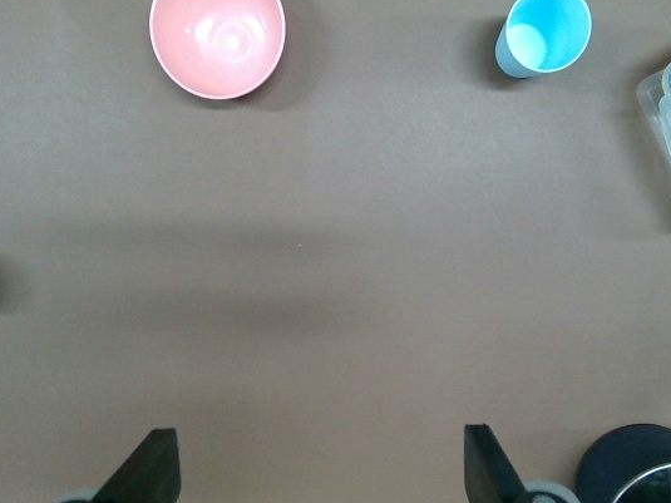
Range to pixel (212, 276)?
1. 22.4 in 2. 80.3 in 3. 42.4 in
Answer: 1. 22.4 in
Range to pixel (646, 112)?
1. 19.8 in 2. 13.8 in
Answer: 1. 19.8 in
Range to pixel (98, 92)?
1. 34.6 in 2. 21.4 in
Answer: 2. 21.4 in
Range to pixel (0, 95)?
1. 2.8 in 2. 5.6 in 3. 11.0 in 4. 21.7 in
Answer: 4. 21.7 in
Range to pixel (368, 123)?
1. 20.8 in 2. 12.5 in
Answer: 1. 20.8 in
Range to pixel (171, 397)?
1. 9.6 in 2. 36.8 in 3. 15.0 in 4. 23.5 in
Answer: 4. 23.5 in
